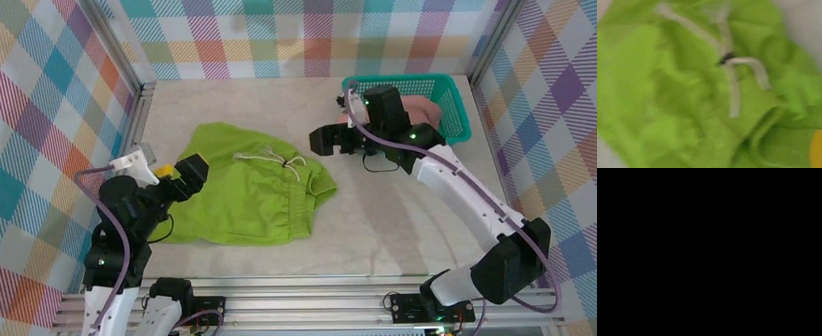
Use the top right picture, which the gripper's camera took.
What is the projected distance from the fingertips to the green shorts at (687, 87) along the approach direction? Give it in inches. Approximately 8.6 inches.
